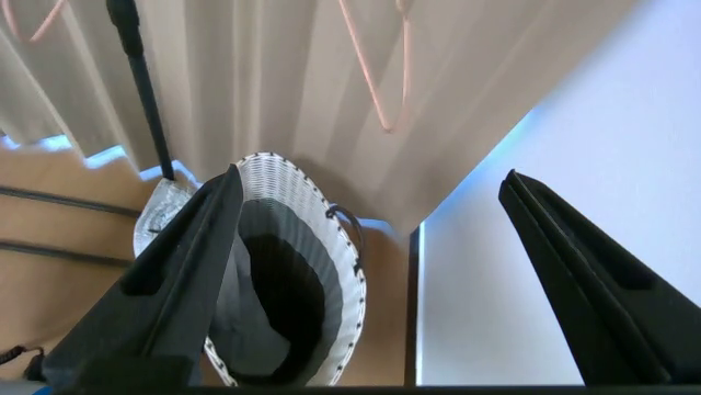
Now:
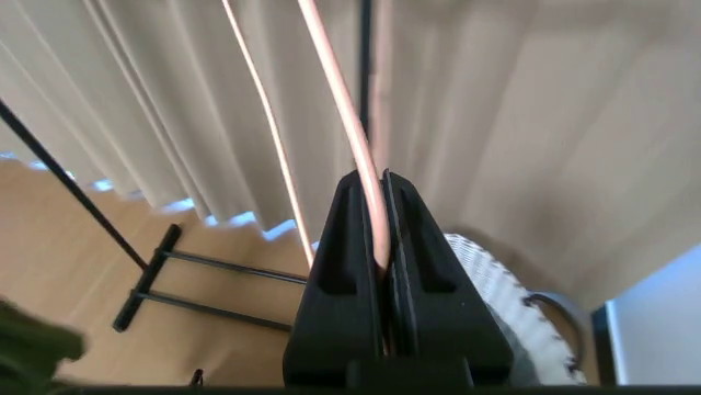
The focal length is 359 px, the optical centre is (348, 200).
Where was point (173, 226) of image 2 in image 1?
out of view
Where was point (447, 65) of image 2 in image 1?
out of view
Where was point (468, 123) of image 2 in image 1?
[281, 36]
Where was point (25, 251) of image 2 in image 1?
out of view
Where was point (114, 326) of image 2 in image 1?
out of view
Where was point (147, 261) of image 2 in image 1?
out of view
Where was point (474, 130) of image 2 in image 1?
[289, 44]
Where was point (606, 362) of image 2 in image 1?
[409, 273]
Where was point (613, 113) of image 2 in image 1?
[407, 37]
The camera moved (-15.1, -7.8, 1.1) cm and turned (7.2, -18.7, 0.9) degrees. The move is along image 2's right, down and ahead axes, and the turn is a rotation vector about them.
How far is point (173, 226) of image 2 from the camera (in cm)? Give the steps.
Match in image 1: out of view, so can't triangulate
Estimated depth ~ 126.6 cm
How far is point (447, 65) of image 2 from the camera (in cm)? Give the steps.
Match in image 1: out of view, so can't triangulate
Estimated depth ~ 67.0 cm
